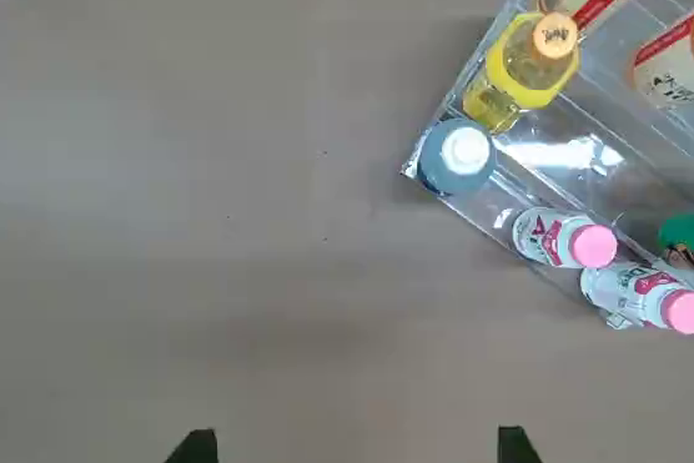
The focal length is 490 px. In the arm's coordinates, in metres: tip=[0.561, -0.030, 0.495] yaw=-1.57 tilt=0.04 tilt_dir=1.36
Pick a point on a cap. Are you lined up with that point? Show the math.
Cap: at (688, 310)
Spot straight below the gripper: (398, 263)
Error right in the image: about 0.269 m
Error up in the image: about -0.022 m
Image right, in the arm's axes = (cos(yaw), sin(yaw)) = (cos(-1.57), sin(-1.57)) = (0.001, -1.000)
Image up, in the arm's axes = (-sin(yaw), cos(yaw)) = (1.000, 0.001)
Move = error right * image right + error up * image up = 0.269 * (0.001, -1.000) + (-0.022) * (1.000, 0.001) = (-0.022, -0.269) m
Goal = tip + move = (0.561, -0.030) + (-0.022, -0.269) = (0.539, -0.299) m
Length of the move = sqrt((-0.022)^2 + (-0.269)^2) = 0.270 m
Lined up (within 0.02 m)? 0.270 >= 0.02, so no
